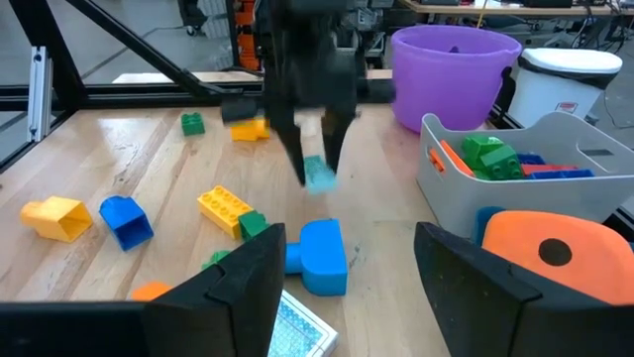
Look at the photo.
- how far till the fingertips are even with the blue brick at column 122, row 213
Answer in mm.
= 184
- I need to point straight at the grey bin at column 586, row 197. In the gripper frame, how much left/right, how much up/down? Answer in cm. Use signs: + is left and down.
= [-24.3, 6.6]
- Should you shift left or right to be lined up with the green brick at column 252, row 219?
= left
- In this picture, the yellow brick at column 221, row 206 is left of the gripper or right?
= left
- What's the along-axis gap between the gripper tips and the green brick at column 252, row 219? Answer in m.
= 0.180
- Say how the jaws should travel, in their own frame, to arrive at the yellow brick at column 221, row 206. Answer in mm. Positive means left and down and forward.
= [114, 91, 212]
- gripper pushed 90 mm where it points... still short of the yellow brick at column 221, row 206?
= Yes.
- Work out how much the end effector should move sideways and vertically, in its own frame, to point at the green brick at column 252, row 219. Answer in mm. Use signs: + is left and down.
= [75, 89]
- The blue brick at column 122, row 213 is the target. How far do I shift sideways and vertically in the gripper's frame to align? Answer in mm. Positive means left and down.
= [203, 85]
